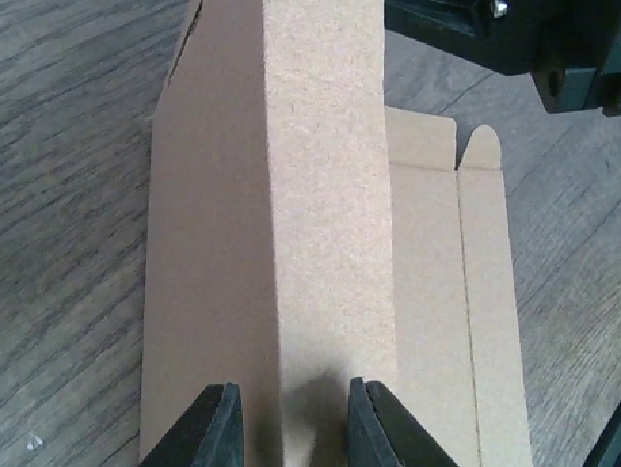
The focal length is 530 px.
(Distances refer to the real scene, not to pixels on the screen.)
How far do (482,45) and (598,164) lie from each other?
0.735 ft

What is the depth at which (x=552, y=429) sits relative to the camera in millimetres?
288

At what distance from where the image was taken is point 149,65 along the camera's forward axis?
0.227m

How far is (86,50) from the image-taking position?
0.216 metres

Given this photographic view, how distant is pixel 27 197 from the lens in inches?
7.73

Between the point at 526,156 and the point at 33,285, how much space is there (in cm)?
27.0

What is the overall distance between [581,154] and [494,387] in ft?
0.537

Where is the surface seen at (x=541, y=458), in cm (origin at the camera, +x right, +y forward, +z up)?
(12.0, 28.2, -11.7)

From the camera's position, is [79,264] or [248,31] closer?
[248,31]

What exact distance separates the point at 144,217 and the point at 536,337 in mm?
217

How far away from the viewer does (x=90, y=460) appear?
0.623 ft

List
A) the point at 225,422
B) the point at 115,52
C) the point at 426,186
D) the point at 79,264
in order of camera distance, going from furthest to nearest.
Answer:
the point at 426,186 > the point at 115,52 > the point at 79,264 > the point at 225,422

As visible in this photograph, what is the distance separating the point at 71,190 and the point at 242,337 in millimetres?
132

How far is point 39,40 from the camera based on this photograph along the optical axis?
208 mm

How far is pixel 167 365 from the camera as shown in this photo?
0.163 m

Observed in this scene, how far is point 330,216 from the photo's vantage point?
10.0cm

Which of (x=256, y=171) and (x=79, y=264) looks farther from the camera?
(x=79, y=264)

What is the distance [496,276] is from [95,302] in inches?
7.96

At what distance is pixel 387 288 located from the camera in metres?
0.105

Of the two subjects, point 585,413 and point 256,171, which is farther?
point 585,413

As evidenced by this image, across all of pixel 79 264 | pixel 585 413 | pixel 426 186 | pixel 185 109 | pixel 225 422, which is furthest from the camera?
pixel 585 413

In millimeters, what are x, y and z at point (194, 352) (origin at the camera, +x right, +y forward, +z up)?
(-30, 136, -30)

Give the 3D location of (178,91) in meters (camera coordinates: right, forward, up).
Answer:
(-0.043, 0.170, 0.046)
